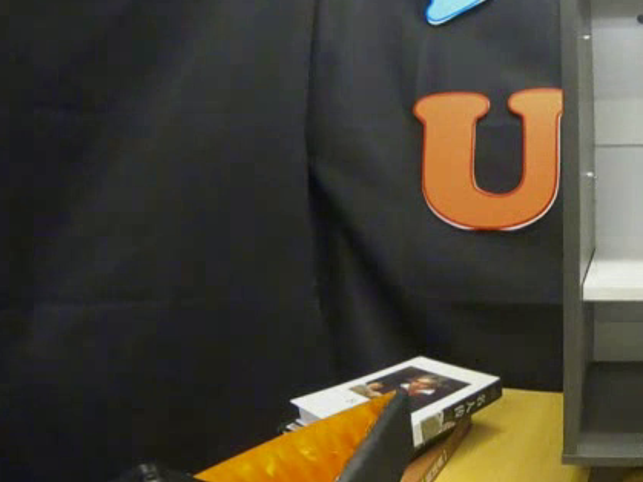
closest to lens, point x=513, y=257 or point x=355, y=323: Point x=513, y=257
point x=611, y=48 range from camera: 53.9 cm
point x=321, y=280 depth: 107.2 cm
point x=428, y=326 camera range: 94.5 cm
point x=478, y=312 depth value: 87.3 cm
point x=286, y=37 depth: 96.8 cm
